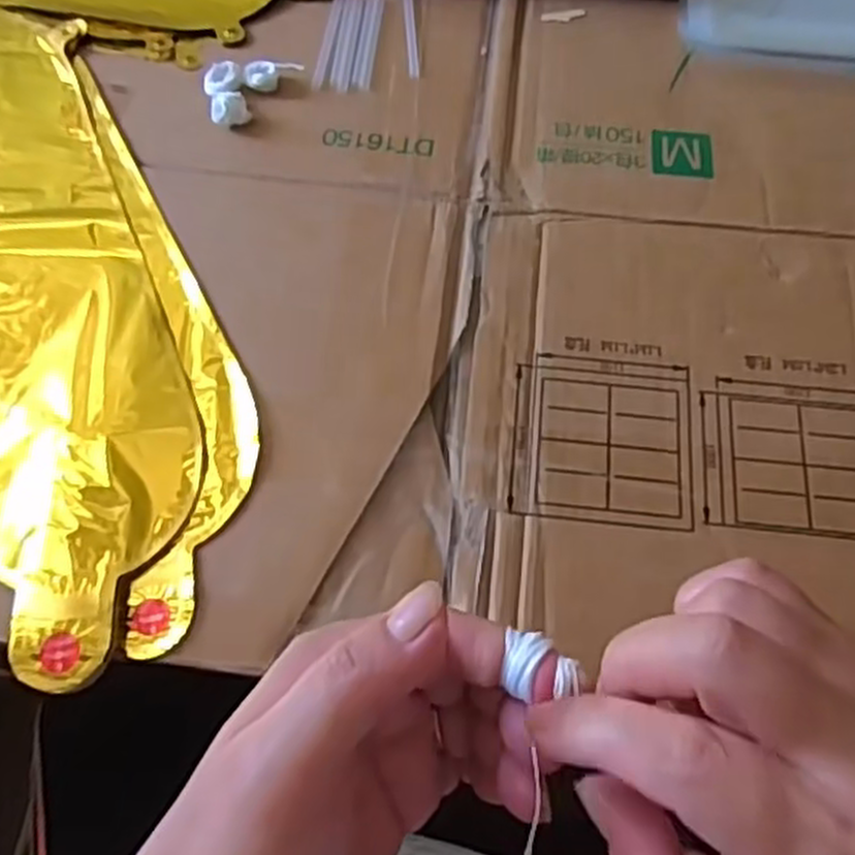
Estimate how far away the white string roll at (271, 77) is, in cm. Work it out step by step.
Endpoints: (245, 64), (304, 70)
Real size ≈ 3.4 cm
Size in pixels = √((304 − 245)² + (70 − 64)²) = 59 px
Focal length ≈ 820 px
Distance from the camera = focal length × real size / size in pixels = 820 × 3.4 / 59 = 47.3 cm
